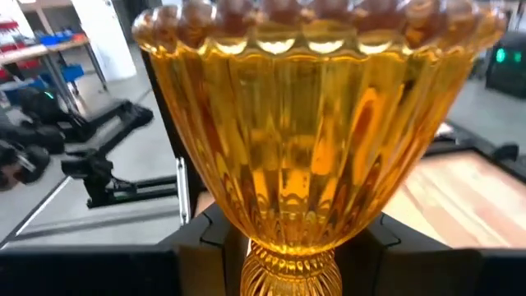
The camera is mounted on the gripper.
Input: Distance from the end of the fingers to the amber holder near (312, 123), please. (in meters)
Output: 0.061
